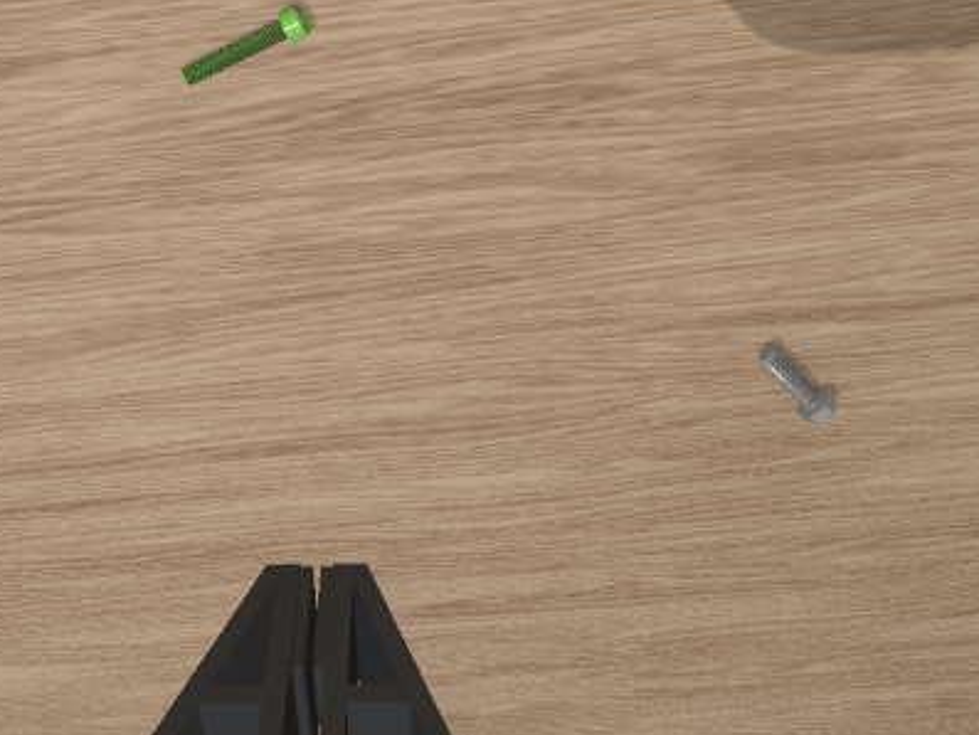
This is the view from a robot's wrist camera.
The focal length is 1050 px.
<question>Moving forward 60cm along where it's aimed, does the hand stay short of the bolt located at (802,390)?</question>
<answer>No</answer>
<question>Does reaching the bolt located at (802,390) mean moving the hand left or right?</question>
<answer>To grasp the bolt located at (802,390), the jaws have to slide right.</answer>
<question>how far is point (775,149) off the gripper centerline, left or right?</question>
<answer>The left-right offset of point (775,149) with respect to the end effector is 13.0cm right.</answer>
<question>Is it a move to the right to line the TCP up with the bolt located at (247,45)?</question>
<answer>No</answer>
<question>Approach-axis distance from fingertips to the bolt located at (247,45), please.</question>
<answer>The approach depth from the fingertips to the bolt located at (247,45) is about 24.2cm.</answer>
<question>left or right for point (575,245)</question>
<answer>Relative to the gripper, point (575,245) is on the right.</answer>
